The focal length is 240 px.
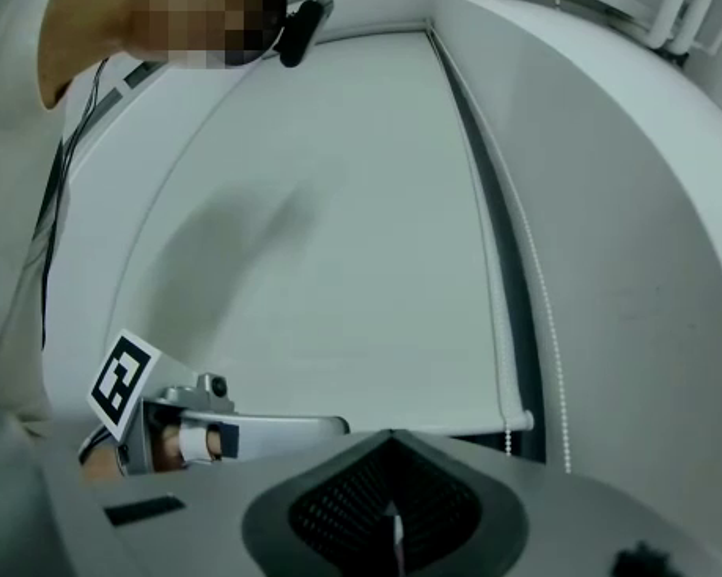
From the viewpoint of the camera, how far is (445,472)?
0.061 metres

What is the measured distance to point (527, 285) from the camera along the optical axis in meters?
0.272

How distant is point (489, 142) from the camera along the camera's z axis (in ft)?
1.188

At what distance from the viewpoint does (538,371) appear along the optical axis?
231mm

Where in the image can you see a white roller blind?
[348,222]

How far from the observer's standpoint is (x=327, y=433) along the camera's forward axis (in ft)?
0.427
